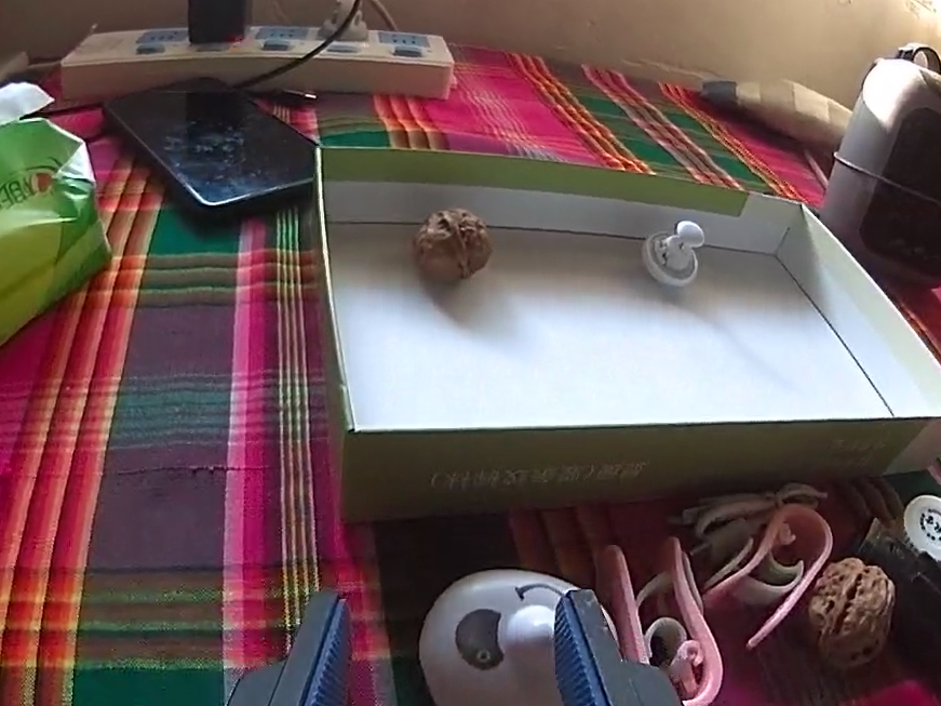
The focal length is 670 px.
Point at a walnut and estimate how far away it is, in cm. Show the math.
Location: (449, 241)
Opposite edges: (415, 263), (487, 227)
Span in pixels = √((487 − 415)² + (263 − 227)²) = 80 px
Real span ≈ 2.9 cm
Distance = focal length × real span ÷ span in pixels = 670 × 2.9 ÷ 80 = 24.3 cm
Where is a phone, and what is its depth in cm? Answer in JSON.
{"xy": [215, 149], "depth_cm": 27.7}
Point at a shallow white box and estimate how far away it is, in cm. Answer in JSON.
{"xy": [626, 452], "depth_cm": 16.8}
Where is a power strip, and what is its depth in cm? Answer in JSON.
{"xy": [258, 57], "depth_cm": 34.3}
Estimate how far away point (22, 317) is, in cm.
18.6
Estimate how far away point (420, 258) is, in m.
0.235
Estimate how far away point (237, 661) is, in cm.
14.2
